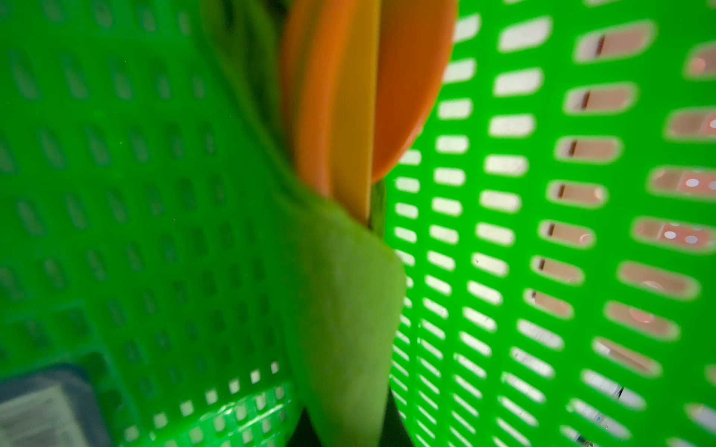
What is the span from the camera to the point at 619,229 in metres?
0.06

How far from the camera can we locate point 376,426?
0.06 meters

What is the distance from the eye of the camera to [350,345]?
0.195 feet

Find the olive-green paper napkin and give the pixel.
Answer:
(344, 309)

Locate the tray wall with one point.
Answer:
(542, 232)

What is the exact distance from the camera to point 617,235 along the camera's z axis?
60mm

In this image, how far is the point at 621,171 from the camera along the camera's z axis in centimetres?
5.7

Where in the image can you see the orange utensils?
(348, 96)

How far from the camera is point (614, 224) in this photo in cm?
6.0
